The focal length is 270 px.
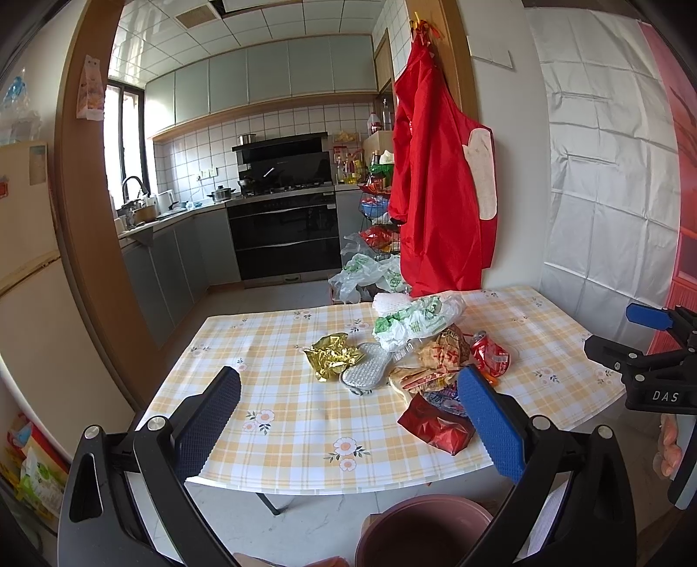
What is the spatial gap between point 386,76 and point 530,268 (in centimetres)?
179.5

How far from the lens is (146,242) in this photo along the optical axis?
1260mm

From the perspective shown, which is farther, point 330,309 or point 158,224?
point 158,224

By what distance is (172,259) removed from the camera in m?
1.611

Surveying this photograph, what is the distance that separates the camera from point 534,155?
676 mm

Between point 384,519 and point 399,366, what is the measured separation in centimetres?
33.6

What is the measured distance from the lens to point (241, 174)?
7.254 ft

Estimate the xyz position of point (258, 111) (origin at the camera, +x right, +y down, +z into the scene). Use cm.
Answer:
(-83.9, -169.8, 205.5)

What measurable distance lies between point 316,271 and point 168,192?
5.655 feet

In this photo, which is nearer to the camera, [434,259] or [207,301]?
[434,259]

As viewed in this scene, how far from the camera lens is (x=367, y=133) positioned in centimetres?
230.2

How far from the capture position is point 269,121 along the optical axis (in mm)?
2186

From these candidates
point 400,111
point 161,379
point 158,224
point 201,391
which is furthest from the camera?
point 158,224

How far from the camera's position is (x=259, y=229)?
210.1 centimetres

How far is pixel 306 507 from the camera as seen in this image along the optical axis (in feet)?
2.144

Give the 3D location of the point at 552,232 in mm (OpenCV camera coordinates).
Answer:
(780, -216, 780)

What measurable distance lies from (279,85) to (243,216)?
122.6cm

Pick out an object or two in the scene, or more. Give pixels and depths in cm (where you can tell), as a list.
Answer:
- dark red wrapper (438,425): 37.8 cm
- maroon bin (425,537)
- silver mesh scrubber (368,369)
- crushed red can (490,356): 49.7 cm
- gold foil wrapper (331,356): 60.2 cm
- checked table (283,436): 42.5 cm
